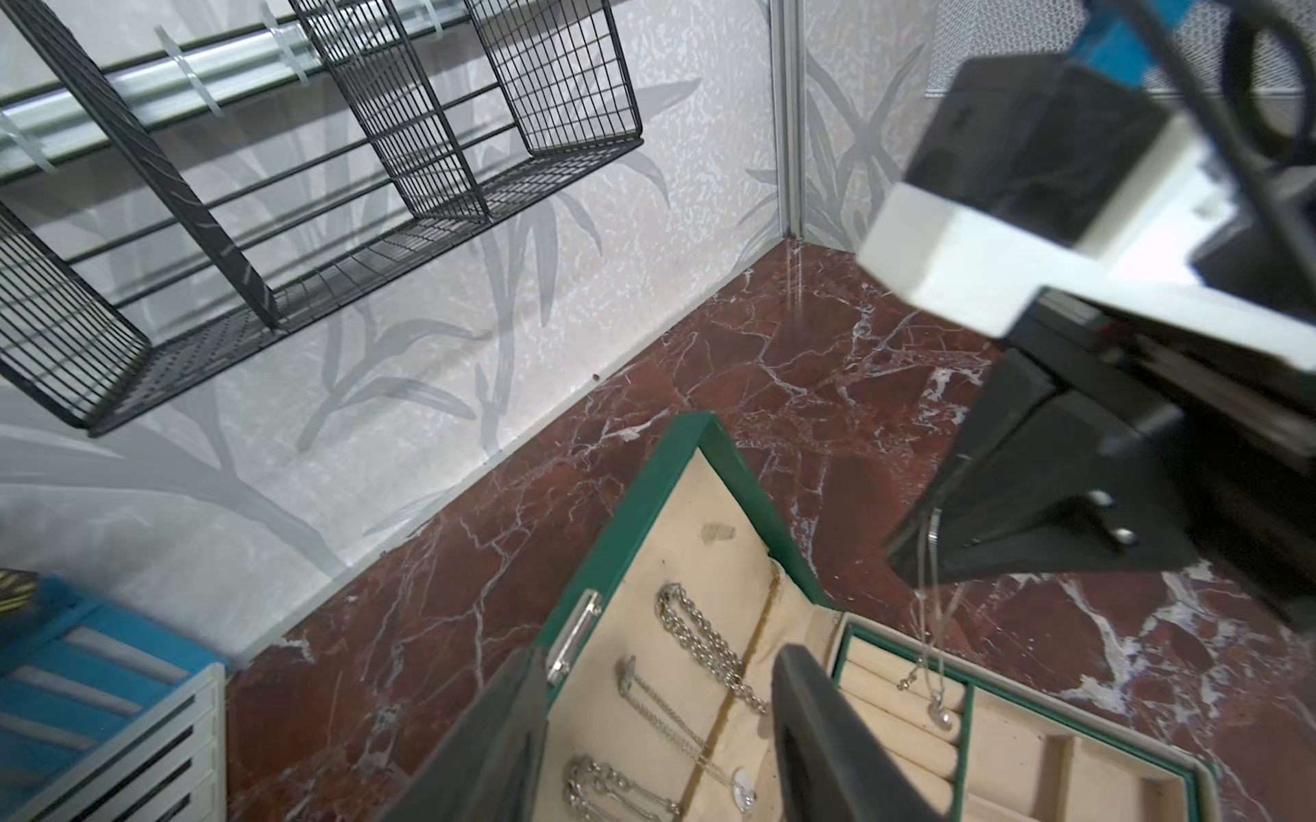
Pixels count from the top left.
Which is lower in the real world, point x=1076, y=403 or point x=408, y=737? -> point x=408, y=737
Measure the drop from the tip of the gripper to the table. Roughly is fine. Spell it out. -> twenty-seven centimetres
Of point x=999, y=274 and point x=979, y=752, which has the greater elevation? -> point x=999, y=274
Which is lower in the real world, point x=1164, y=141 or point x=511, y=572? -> point x=511, y=572
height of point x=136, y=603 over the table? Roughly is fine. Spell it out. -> nine centimetres
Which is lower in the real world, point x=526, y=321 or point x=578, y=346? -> point x=578, y=346
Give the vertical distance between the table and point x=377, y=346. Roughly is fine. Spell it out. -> seventeen centimetres
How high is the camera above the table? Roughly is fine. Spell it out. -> thirty-seven centimetres
